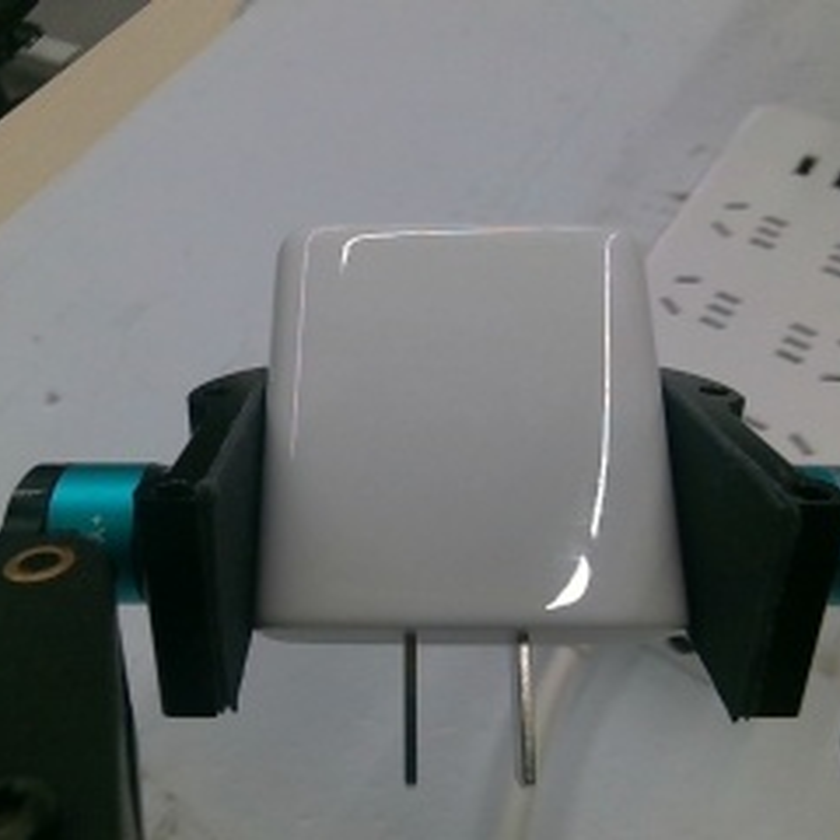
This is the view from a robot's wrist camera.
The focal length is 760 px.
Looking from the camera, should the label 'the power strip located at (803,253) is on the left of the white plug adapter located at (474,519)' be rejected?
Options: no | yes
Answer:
yes
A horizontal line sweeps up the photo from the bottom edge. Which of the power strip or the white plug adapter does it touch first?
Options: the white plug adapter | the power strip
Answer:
the white plug adapter
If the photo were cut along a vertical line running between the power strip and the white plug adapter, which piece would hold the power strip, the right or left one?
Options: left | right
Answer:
right
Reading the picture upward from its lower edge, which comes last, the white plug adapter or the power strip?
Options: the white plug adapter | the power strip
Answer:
the power strip
